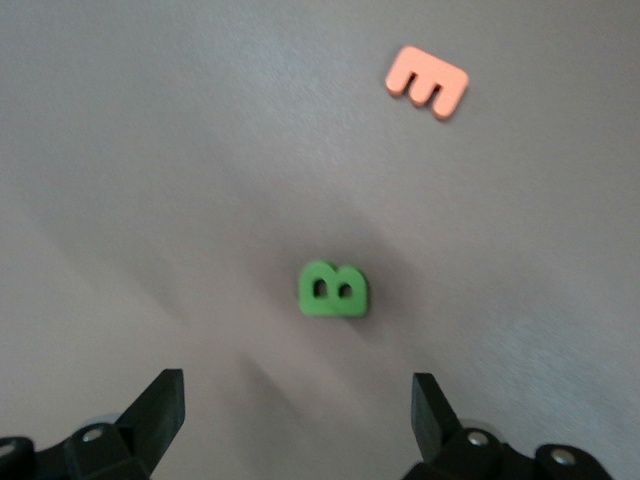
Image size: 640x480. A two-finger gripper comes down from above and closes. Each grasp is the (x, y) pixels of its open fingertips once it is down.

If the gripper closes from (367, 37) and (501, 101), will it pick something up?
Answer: Yes

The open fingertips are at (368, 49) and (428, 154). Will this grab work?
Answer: No

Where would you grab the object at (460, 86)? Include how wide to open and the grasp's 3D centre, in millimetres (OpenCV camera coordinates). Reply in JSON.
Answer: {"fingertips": [[401, 129], [449, 39]], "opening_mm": 43, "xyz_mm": [45, -71, 172]}

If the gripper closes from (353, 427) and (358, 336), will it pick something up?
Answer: No

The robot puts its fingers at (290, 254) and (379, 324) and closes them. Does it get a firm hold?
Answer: Yes

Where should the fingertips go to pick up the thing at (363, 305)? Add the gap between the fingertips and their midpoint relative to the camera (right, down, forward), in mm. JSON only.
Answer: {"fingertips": [[334, 238], [335, 334]], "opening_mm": 47, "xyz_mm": [6, 21, 186]}

